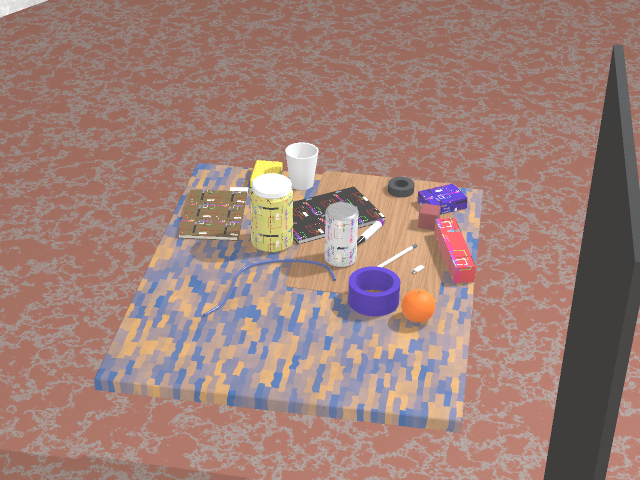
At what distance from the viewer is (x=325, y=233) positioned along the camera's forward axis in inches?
99.27

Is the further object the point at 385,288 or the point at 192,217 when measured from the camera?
the point at 192,217

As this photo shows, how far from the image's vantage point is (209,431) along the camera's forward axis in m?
3.41

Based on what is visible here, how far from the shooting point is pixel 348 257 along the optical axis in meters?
2.53

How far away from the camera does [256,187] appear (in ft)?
8.26

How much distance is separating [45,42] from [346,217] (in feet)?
11.11

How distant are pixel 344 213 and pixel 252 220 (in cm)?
20.4

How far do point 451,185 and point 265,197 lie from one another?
479 millimetres

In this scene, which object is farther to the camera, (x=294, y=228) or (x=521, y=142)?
(x=521, y=142)

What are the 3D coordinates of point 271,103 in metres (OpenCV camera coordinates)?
(-0.198, -0.556, 5.048)

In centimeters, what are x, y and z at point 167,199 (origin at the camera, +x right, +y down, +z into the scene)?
(-54.4, -14.4, 441.8)

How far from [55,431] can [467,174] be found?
191.0cm

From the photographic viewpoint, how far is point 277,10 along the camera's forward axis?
5840 mm

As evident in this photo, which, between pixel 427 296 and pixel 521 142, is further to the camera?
pixel 521 142

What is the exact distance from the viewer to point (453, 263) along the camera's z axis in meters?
2.49

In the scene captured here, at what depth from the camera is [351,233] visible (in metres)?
2.50

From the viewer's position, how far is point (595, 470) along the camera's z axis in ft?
7.08

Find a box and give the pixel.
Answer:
(444,198)
